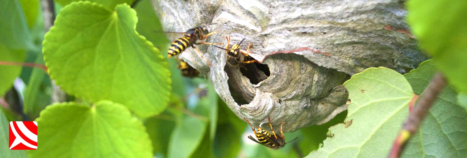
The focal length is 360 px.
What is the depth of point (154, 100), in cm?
12.7
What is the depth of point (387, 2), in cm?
8.6
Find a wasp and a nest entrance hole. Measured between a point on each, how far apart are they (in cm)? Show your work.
Wasp: at (267, 137), depth ≈ 12.6 cm
Nest entrance hole: at (248, 73), depth ≈ 12.6 cm
Gap across the image ≈ 2.4 cm
Depth gap = 12.6 - 12.6 = 0.0 cm
Total distance = sqrt(gap across the image^2 + depth gap^2) = sqrt(2.4^2 + 0.0^2) = 2.4 cm
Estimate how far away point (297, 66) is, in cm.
10.9
